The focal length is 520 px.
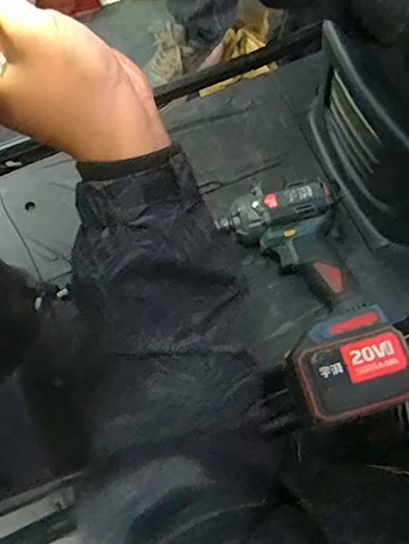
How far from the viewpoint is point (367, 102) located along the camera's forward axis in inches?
19.45

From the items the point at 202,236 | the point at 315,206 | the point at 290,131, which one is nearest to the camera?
the point at 202,236

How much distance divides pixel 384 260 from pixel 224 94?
0.305 metres

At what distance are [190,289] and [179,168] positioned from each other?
7.3cm

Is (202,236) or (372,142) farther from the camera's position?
(372,142)

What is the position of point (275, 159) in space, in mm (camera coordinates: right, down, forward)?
(91, -143, 664)

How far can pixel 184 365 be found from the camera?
1.087ft

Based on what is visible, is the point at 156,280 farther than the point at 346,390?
No

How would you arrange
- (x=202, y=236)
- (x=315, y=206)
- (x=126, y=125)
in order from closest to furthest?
(x=126, y=125) → (x=202, y=236) → (x=315, y=206)

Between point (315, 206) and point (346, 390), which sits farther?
point (315, 206)

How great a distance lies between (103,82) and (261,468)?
0.249 meters

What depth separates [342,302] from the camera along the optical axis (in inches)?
21.73

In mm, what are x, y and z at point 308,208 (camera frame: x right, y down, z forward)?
(115, -70, 575)

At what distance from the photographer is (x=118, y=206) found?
0.990ft

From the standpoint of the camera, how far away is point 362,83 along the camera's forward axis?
485mm

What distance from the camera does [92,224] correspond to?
0.315m

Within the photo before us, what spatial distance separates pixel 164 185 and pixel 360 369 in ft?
0.945

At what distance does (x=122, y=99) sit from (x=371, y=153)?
32.6cm

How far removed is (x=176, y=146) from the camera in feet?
1.082

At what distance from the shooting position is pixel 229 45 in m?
1.156

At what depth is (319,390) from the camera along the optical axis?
489 millimetres

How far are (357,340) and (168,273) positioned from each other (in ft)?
0.870

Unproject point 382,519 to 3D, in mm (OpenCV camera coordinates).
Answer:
(81, 113, 232)
